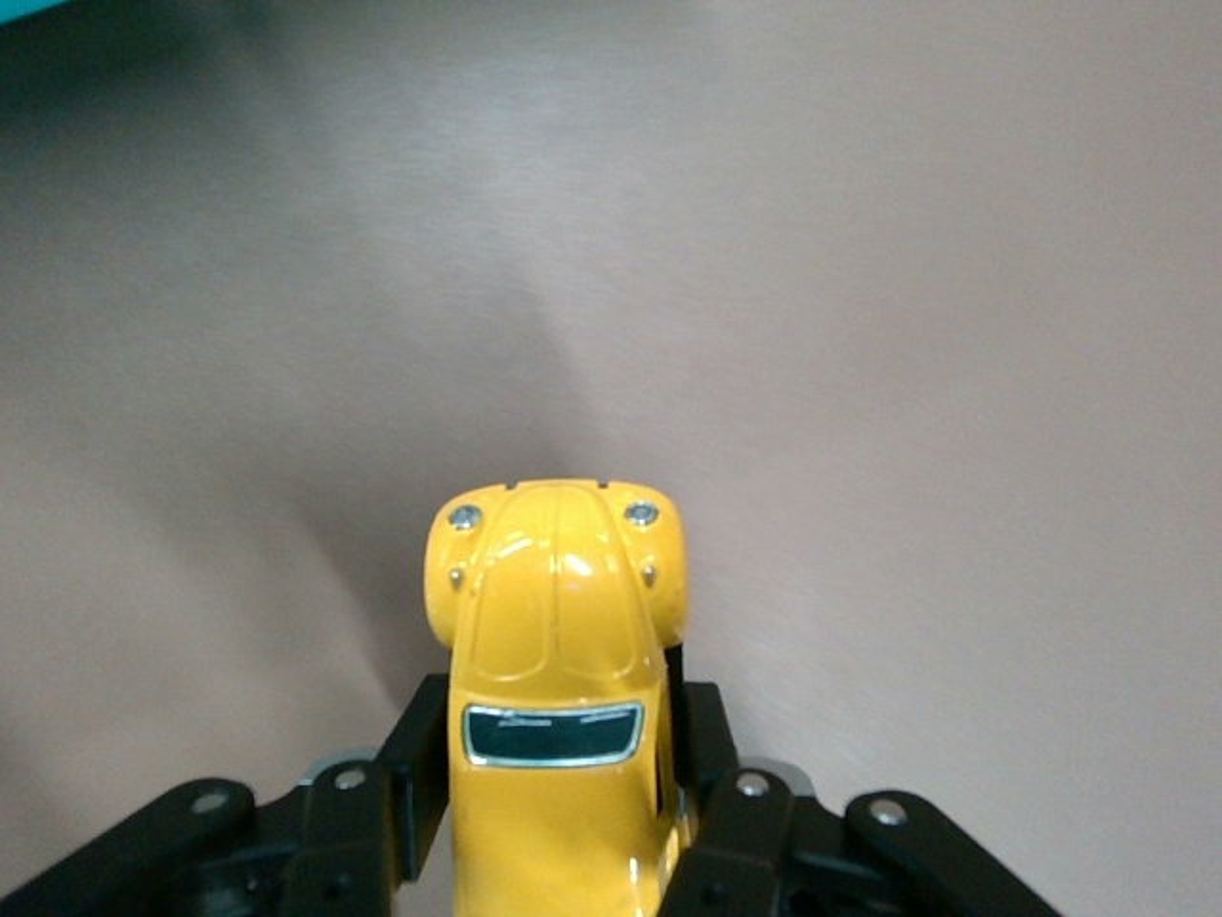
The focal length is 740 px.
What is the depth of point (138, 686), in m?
0.189
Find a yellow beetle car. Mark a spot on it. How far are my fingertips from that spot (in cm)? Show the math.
Where the fingertips would meet: at (570, 746), depth ≈ 16.4 cm
Yellow beetle car: at (554, 577), depth ≈ 12.6 cm
Forward = object depth - fingertip depth = 12.6 - 16.4 = -3.8 cm
Right of the fingertips ≈ 0.0 cm
Down from the fingertips ≈ -4.3 cm
Distance = √(forward² + right² + down²) = √((-3.8)² + 0.0² + (-4.3)²) = 5.7 cm
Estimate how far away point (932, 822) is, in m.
0.106
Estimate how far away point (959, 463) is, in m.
0.208
